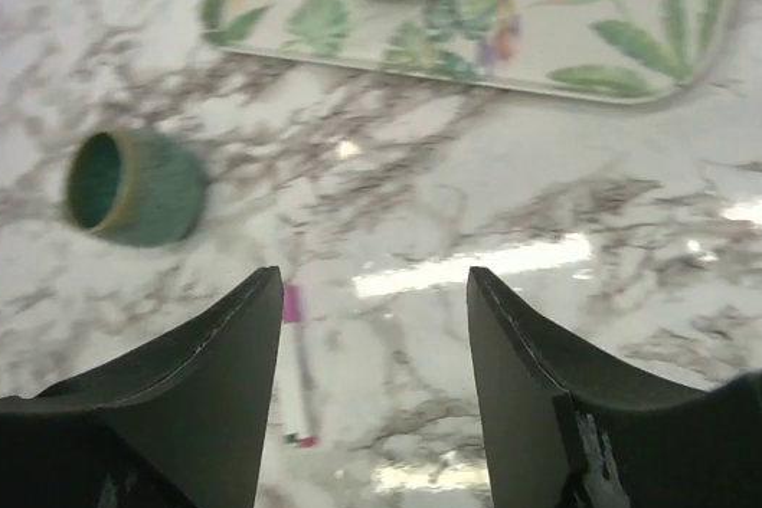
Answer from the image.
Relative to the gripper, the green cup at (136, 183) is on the left.
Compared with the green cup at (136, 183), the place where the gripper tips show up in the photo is lower.
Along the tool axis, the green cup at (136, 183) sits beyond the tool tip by 22.7 cm.
